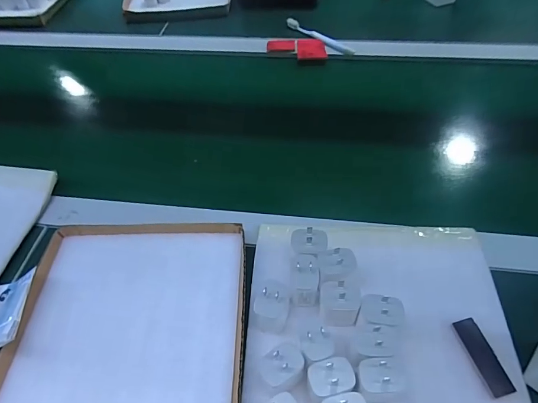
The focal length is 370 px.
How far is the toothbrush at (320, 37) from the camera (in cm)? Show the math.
Edge pixels: (286, 20), (352, 54)
True span across the view ≈ 15.3 cm
Span in pixels = √((352 − 286)² + (54 − 20)²) = 74 px
Distance from the camera = focal length × true span / span in pixels = 370 × 15.3 / 74 = 76.5 cm
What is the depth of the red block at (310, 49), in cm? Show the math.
Edge pixels: (296, 49), (325, 49)
True span across the view ≈ 5.9 cm
Span in pixels = 325 − 296 = 29 px
Distance from the camera = focal length × true span / span in pixels = 370 × 5.9 / 29 = 75.3 cm
